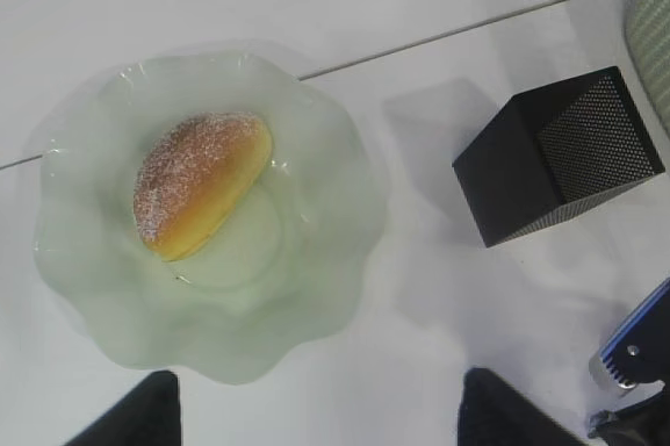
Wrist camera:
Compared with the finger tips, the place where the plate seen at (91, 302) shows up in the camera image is higher.
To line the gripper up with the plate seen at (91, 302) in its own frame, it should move 14 centimeters left and 8 centimeters down.
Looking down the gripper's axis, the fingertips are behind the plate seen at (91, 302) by 22 centimeters.
